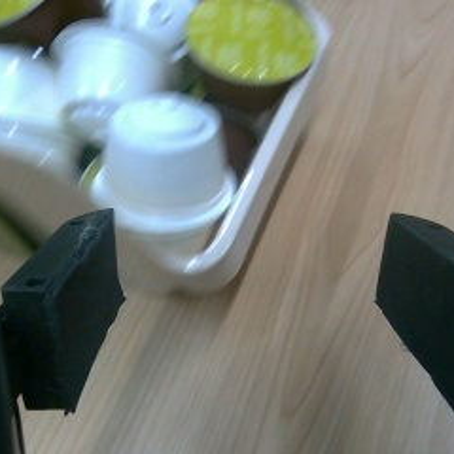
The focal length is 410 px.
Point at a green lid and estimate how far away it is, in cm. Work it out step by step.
Position in the image: (248, 34)
Edges: (188, 42), (314, 42)
Size in pixels = 314 - 188 = 126 px
Physical size ≈ 5.1 cm
Distance = focal length · physical size / size in pixels = 410 · 5.1 / 126 = 16.6 cm
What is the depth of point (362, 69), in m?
0.24
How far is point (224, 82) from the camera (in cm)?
15.6
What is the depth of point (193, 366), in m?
0.17
